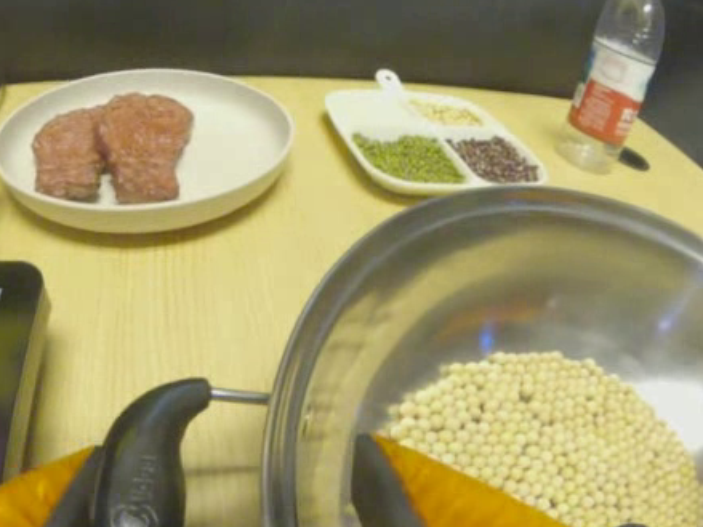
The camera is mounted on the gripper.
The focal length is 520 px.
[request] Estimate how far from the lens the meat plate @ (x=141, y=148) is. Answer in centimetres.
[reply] Approximately 31.4 centimetres
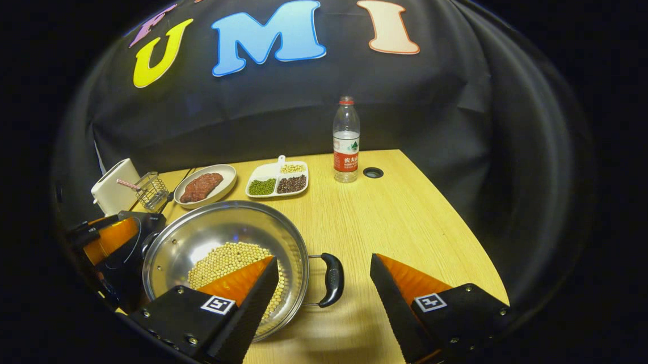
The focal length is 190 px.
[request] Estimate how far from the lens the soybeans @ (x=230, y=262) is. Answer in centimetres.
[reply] Approximately 25.3 centimetres
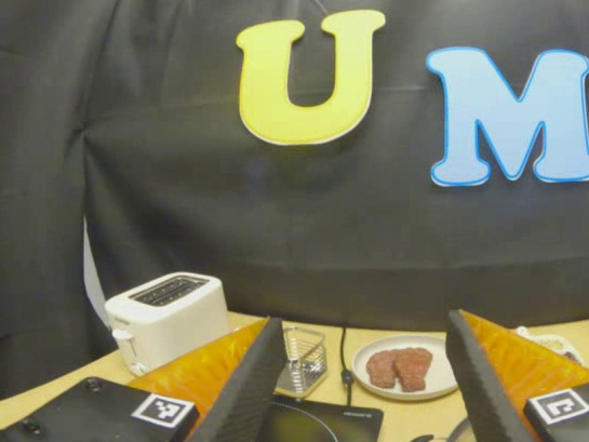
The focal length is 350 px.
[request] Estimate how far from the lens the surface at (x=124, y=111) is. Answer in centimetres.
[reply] Approximately 88.4 centimetres
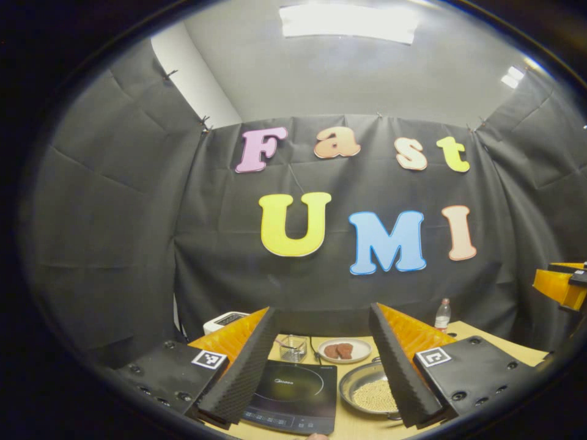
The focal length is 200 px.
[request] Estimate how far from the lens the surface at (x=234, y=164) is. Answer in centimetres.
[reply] Approximately 115.9 centimetres
